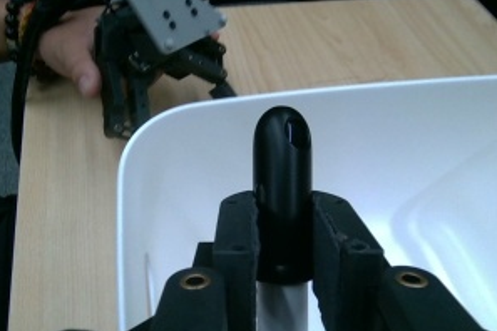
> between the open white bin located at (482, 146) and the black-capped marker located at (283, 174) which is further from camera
The open white bin.
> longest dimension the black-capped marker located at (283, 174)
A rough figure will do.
5 cm.
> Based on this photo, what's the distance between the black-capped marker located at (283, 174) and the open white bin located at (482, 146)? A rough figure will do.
21 cm.
